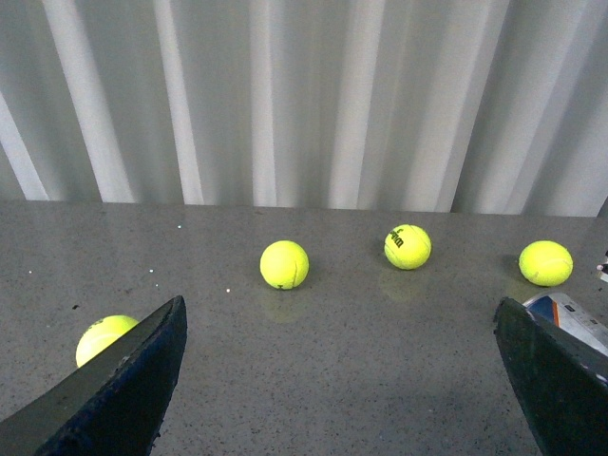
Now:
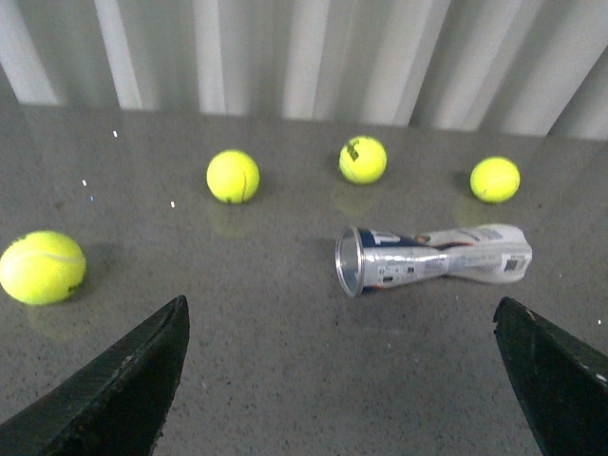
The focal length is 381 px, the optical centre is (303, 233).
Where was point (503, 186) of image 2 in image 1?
[555, 269]
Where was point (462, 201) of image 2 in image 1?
[512, 285]
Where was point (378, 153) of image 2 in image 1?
[422, 239]
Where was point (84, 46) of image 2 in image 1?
[159, 154]
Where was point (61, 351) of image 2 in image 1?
hidden
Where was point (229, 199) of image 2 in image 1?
[280, 286]
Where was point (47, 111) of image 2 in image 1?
[124, 208]
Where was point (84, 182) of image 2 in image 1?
[151, 271]
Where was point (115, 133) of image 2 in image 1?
[179, 226]
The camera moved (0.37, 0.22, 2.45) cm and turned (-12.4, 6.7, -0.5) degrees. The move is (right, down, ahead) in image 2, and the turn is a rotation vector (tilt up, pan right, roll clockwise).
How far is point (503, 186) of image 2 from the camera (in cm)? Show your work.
In image 1: (555, 269)
Lens distortion: small
With the camera's turn undone = (555, 269) rotated by (12.4, -6.7, 0.5) degrees = (496, 188)
Parallax in x = 496 - 503 = -7 px, too small to triangulate
Estimated depth: about 54.0 cm
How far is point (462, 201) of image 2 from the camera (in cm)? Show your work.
In image 1: (512, 285)
Lens distortion: small
With the camera's turn undone = (512, 285) rotated by (12.4, -6.7, 0.5) degrees = (456, 203)
Parallax in x = 456 - 462 = -6 px, too small to triangulate
Estimated depth: about 57.3 cm
